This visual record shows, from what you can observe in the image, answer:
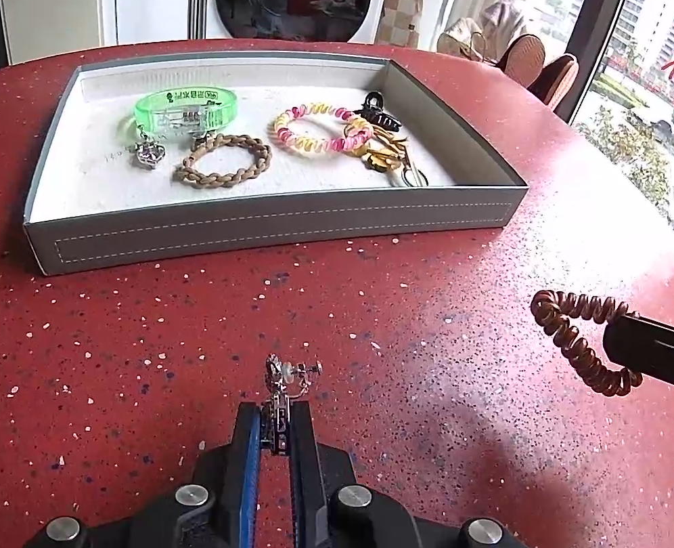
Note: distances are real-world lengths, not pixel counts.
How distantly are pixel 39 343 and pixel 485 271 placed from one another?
0.24 m

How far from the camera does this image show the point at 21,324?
0.15m

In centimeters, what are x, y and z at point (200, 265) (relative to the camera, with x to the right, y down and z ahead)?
(-6.6, -0.4, 19.6)

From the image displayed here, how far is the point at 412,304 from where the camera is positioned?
0.689 ft

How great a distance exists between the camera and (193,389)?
154 millimetres

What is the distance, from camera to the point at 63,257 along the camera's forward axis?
16.5cm

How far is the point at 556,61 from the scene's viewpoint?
0.92 m

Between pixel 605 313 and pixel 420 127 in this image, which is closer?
pixel 605 313

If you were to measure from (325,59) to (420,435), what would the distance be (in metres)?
0.33

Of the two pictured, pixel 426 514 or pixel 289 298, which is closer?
pixel 426 514

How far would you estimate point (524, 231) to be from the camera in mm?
284

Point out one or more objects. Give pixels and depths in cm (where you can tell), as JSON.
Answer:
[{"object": "tray", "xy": [272, 234], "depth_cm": 20.5}, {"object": "worktop", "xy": [1, 386], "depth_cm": 12.9}, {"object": "small silver charm", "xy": [280, 386]}, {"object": "green bangle", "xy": [181, 110]}]

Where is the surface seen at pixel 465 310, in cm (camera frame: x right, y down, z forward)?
(6.9, 1.8, 21.6)

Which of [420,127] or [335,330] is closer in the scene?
[335,330]

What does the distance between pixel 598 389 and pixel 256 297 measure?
157 mm

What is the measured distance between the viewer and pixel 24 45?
704 millimetres

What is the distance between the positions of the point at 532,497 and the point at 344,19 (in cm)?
141.3

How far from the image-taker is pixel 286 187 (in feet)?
0.80
